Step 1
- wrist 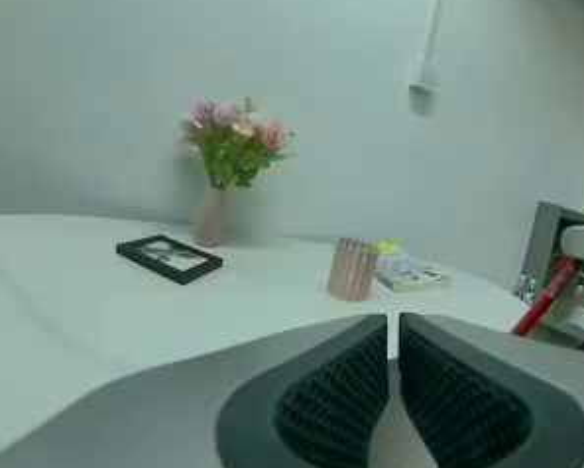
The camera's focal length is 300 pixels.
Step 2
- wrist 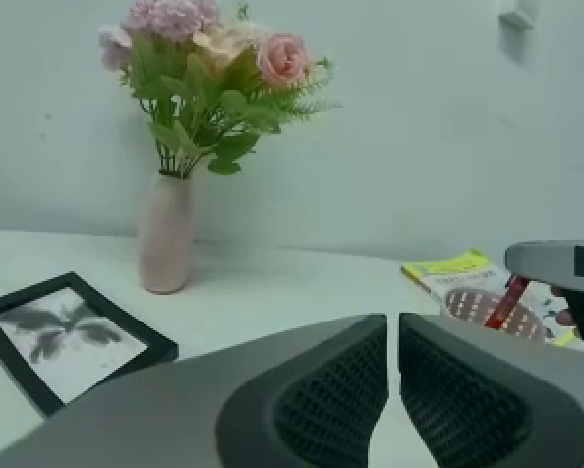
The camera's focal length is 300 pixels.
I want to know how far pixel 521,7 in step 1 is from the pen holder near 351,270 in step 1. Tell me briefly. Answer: 159.1 cm
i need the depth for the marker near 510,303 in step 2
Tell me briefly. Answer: Estimated at 18.6 cm.
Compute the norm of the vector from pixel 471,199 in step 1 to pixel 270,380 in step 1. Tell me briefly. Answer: approx 128.1 cm
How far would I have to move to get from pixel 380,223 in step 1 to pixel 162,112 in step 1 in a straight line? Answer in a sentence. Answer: The distance is about 72.9 cm.
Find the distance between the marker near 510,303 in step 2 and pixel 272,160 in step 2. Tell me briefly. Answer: About 38.1 cm.
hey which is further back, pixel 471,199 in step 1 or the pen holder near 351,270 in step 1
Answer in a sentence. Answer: Pixel 471,199 in step 1 is further away.
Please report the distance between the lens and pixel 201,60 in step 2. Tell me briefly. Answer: Estimated at 24.9 cm.
